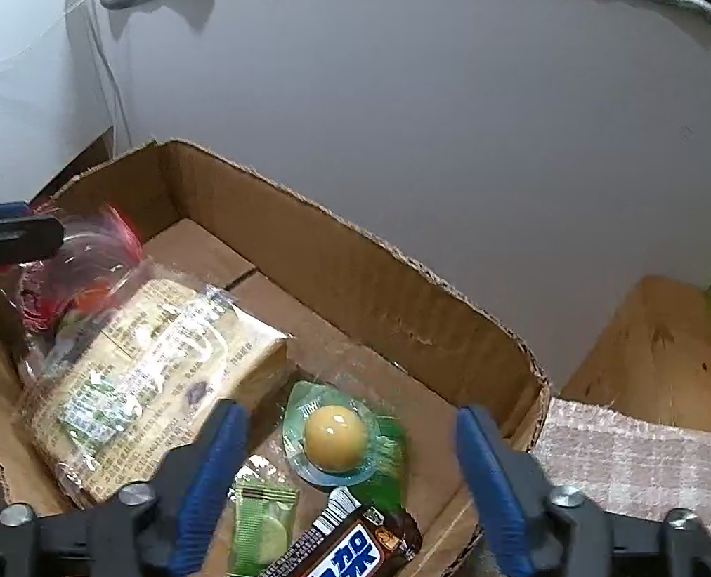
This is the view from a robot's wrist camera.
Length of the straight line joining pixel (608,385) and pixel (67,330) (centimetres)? 73.4
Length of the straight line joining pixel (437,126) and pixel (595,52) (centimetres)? 23.3
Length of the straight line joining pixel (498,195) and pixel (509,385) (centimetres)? 48.0
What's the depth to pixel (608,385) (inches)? 24.6
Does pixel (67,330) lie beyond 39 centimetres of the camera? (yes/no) no
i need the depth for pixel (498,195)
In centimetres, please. 58.4
